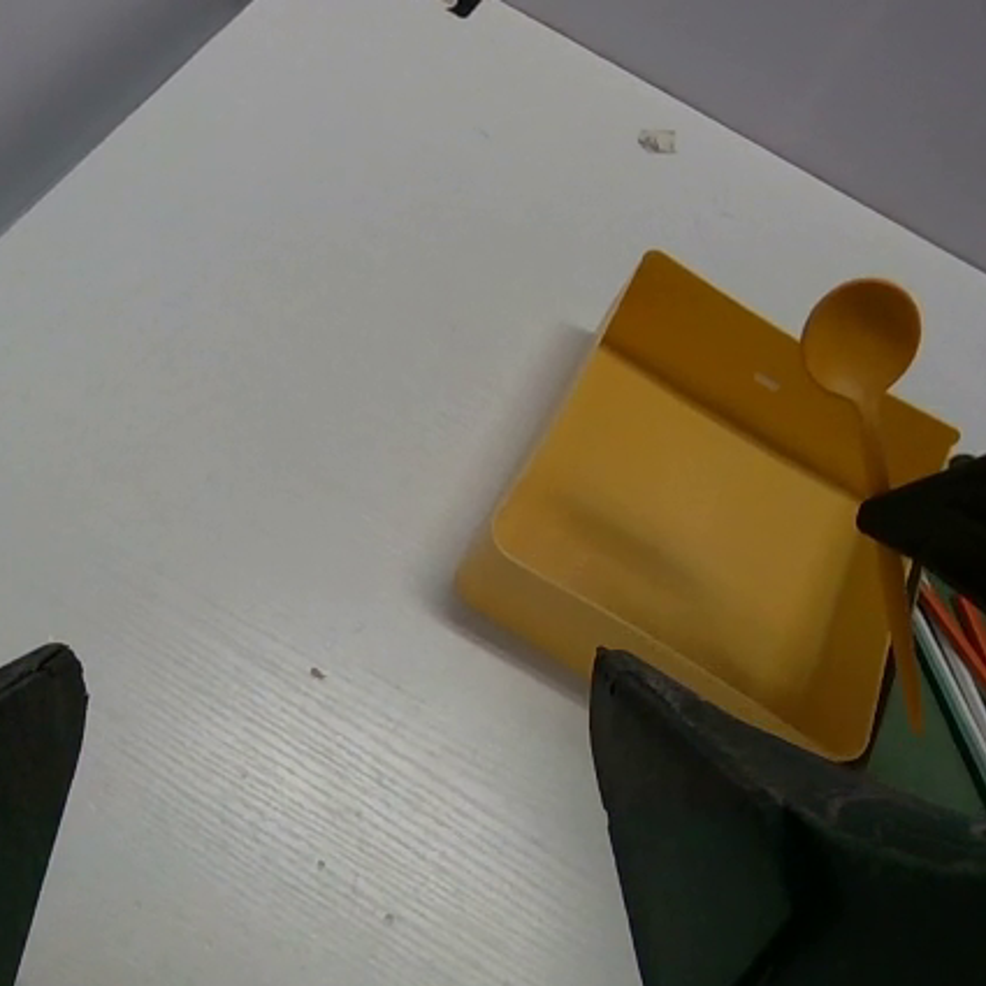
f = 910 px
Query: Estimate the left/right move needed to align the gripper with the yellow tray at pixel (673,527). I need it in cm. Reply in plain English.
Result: Taken left-right from the claw, the yellow tray at pixel (673,527) is located 16.3 cm right.
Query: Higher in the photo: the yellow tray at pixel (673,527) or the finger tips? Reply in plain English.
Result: The yellow tray at pixel (673,527) is higher in the photo.
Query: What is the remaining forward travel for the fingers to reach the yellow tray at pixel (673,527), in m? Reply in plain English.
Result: Measured along the approach axis, the fingertips are short of the yellow tray at pixel (673,527) by 0.232 m.
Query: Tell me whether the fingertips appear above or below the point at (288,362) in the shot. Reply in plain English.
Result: In the shot, the fingertips are below the point at (288,362).
